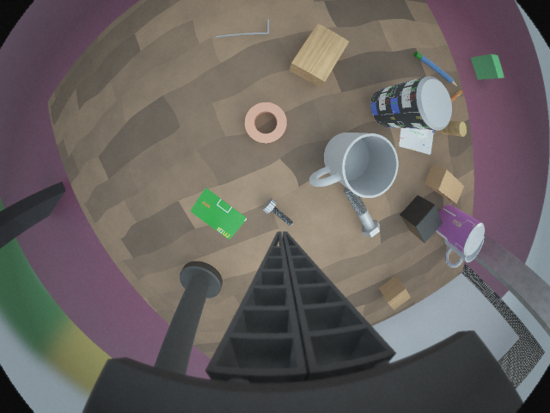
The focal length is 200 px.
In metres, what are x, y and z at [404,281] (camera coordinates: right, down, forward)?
(0.331, 0.192, 0.403)

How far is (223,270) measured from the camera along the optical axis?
1.203 ft

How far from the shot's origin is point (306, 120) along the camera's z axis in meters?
0.273

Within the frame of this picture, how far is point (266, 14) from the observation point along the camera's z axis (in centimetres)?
20.4

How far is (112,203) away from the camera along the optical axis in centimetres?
30.9

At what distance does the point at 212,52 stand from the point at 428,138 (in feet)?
1.325

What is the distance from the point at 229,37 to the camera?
0.717ft

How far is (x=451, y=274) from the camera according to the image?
417 mm

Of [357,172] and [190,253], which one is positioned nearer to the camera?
[357,172]

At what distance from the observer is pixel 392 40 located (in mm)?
213

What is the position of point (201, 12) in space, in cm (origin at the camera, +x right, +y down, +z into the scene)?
(-12.1, -31.8, 19.5)

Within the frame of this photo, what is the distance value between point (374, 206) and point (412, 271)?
9.50 inches

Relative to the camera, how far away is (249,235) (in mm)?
339

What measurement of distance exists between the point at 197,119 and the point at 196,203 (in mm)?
138

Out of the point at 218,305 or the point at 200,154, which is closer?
the point at 200,154

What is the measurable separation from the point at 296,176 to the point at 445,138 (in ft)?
1.068

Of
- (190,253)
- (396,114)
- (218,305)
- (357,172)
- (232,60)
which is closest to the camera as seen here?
(396,114)

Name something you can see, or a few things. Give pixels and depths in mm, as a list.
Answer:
- hex key (247, 33): 216 mm
- can (413, 105): 162 mm
- card (217, 213): 322 mm
- mug (361, 163): 293 mm
- block (319, 55): 207 mm
- bolt (276, 211): 307 mm
